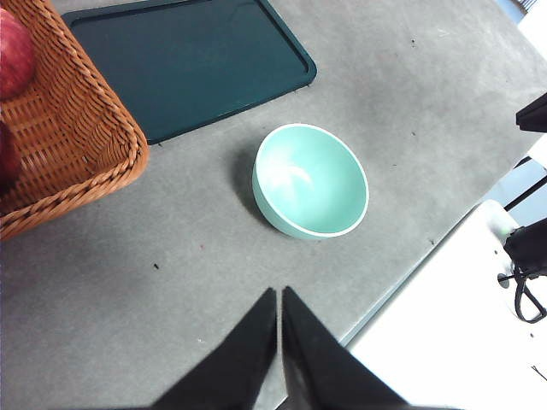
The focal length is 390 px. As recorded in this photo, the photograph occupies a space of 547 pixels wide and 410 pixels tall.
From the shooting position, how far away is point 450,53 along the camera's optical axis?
0.678 metres

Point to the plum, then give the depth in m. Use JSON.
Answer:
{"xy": [8, 158], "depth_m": 0.264}

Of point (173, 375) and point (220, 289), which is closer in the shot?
point (173, 375)

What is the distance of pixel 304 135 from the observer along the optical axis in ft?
1.310

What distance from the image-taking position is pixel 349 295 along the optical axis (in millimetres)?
395

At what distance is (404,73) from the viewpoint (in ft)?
1.958

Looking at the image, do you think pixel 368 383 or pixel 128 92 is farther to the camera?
pixel 128 92

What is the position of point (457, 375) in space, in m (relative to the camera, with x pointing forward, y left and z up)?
(0.406, -0.185, -0.177)

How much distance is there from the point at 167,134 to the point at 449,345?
368mm

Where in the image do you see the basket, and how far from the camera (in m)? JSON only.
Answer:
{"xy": [77, 128], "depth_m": 0.330}

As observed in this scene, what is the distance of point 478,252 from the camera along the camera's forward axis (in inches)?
19.48

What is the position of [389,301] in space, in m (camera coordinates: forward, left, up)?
(0.415, -0.117, -0.103)

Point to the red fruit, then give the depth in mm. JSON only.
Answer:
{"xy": [16, 55], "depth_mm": 290}

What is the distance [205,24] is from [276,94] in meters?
0.120

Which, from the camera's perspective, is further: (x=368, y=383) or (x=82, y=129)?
(x=82, y=129)

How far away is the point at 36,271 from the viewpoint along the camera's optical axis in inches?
11.58

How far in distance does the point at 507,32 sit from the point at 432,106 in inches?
15.30

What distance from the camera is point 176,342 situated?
0.313 metres

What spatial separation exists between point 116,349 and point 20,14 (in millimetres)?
291

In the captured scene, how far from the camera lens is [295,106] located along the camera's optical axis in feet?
1.560
